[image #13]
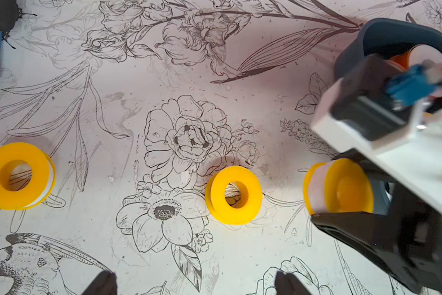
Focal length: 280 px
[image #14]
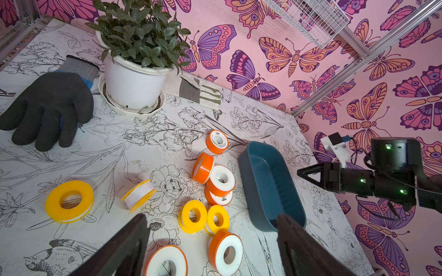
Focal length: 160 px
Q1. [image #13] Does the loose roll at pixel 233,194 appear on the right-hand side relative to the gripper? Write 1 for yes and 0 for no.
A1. 1

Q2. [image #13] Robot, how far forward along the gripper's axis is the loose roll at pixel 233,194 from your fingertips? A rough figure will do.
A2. About 192 millimetres.

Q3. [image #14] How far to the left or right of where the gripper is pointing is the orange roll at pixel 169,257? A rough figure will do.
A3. 78 millimetres left.

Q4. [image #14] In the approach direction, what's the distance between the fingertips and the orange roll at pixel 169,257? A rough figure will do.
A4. About 89 millimetres.

